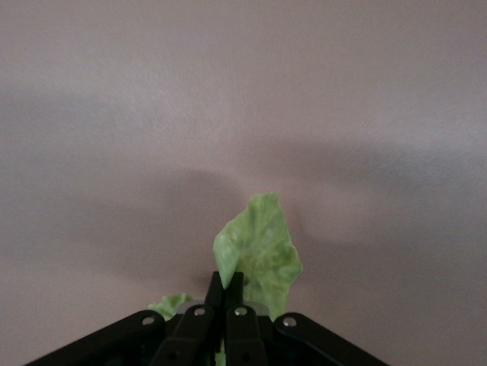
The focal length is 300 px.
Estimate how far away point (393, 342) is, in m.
0.257
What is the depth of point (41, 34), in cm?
22.6
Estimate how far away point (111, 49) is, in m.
0.225
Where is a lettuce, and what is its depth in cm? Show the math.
Position in the image: (258, 251)
Edges: (220, 273), (294, 247)
Size in the image = sqrt((294 - 220)**2 + (273 - 247)**2) = 78 px
Real size ~ 4.0 cm
Distance from the camera = focal length * real size / size in the image = 300 * 4.0 / 78 = 15.4 cm
